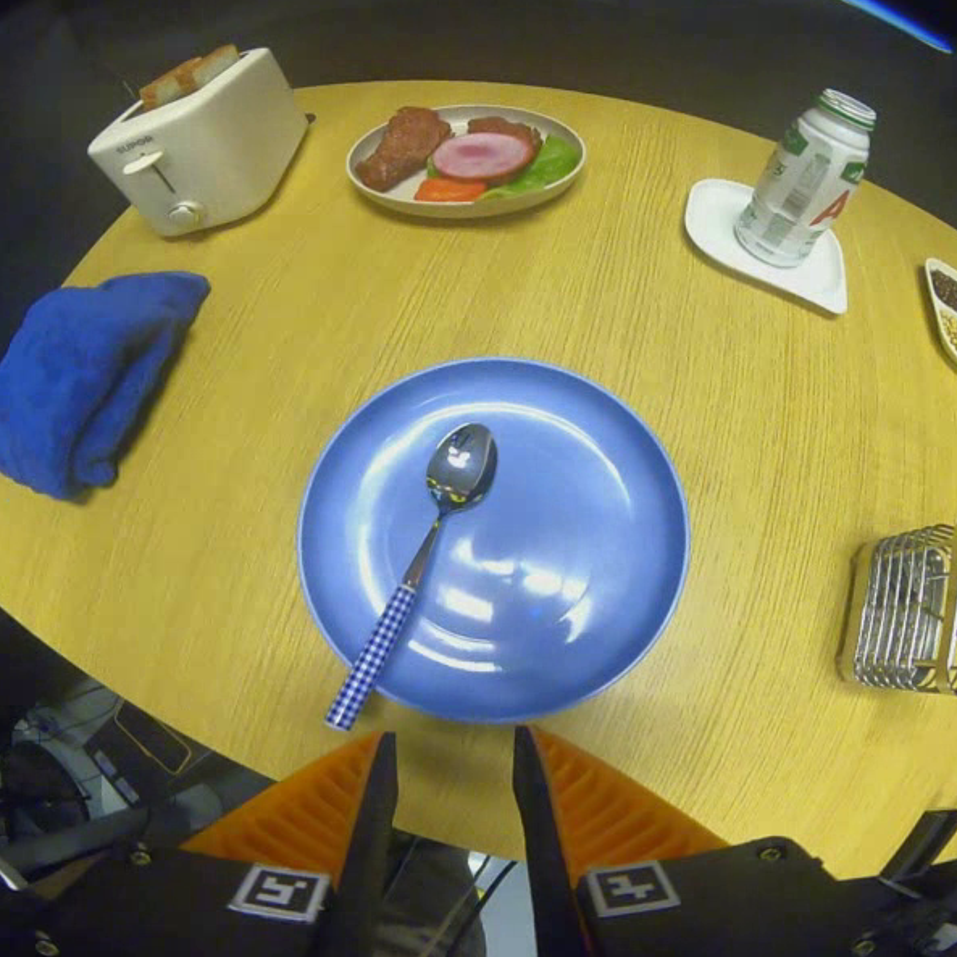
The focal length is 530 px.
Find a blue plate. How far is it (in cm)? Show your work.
Location: (578, 576)
Opposite edges: (297, 541), (688, 541)
Apparent size = 688 - 297 = 391 px
Real size ≈ 20.5 cm
Distance = focal length · real size / apparent size = 530 · 20.5 / 391 = 27.8 cm
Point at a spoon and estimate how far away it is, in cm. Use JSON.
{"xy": [420, 562], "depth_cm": 27.2}
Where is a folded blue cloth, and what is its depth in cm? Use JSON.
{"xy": [84, 378], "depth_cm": 27.0}
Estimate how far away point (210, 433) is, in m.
0.320
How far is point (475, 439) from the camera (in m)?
0.281
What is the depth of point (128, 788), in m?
0.676
